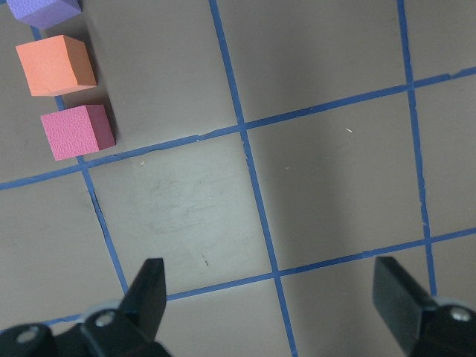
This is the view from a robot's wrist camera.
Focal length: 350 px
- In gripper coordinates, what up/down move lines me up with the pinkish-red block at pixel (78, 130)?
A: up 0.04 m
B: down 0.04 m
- A
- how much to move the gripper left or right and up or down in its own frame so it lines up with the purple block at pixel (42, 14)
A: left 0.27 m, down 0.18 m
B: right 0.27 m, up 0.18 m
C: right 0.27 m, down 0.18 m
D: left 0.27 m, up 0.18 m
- D
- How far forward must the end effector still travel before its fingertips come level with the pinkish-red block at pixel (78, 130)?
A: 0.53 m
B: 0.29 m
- B
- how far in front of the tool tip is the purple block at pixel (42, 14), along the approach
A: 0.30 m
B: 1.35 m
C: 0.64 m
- A
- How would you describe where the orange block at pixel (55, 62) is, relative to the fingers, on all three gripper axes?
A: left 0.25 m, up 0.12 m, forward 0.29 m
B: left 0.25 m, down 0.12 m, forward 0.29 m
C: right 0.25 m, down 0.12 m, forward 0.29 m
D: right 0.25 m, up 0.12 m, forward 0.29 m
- A
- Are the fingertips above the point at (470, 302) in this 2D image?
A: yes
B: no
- A
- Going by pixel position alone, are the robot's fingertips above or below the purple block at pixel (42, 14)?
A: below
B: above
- A
